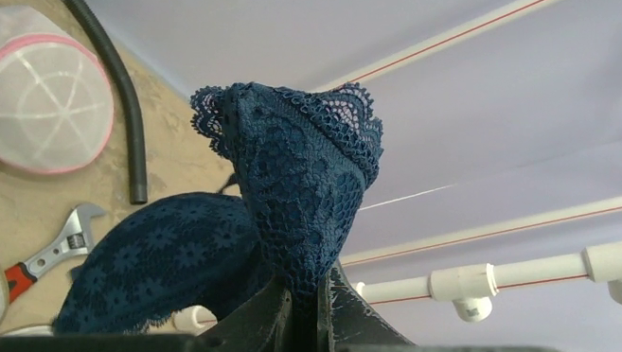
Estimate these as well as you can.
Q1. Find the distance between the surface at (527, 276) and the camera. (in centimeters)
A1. Maybe 37.7 cm.

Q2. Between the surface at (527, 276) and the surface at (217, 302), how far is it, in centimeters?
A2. The distance is about 34.3 cm.

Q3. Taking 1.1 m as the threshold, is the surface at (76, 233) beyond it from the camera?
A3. no

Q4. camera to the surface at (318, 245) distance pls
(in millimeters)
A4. 109 mm.

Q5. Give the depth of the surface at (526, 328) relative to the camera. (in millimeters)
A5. Somewhere near 754 mm.

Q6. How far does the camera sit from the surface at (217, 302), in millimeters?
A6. The surface at (217, 302) sits about 140 mm away.

